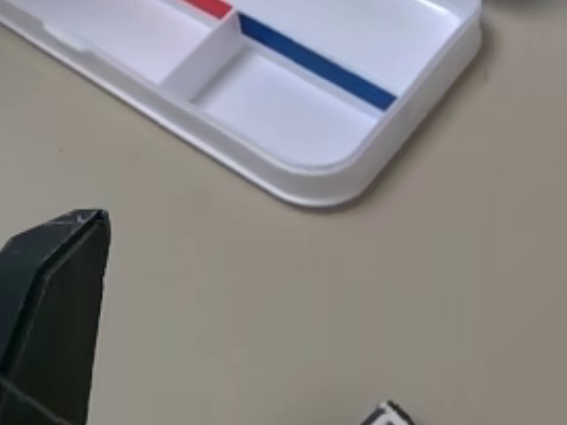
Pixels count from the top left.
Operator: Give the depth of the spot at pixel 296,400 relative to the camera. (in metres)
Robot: 0.198 metres
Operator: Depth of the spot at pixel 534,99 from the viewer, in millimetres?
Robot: 234 millimetres
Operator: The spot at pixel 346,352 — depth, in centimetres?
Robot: 20.2 centimetres
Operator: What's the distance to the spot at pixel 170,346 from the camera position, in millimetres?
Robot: 208 millimetres
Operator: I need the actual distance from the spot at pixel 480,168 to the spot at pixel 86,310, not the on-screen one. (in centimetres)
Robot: 14.2 centimetres
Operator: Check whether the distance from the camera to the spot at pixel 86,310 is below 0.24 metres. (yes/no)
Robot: yes
